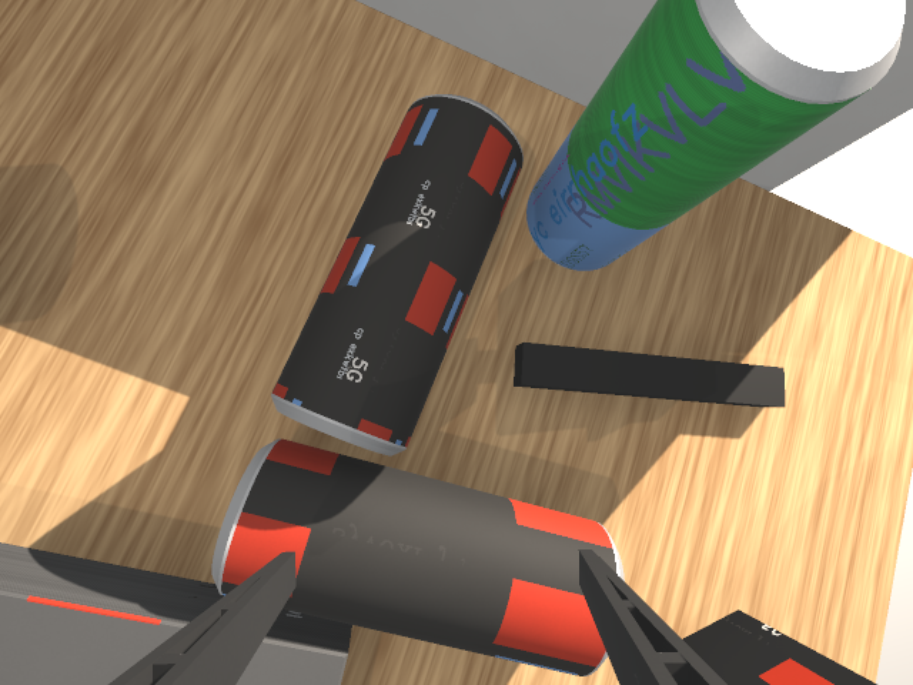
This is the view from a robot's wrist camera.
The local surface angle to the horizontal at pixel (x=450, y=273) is 37°.
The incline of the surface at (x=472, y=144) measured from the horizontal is 11°.
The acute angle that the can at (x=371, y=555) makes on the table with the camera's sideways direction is 15°.
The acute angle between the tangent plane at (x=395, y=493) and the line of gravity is 39°.
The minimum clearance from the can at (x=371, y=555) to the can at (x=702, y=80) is 10.6 centimeters.
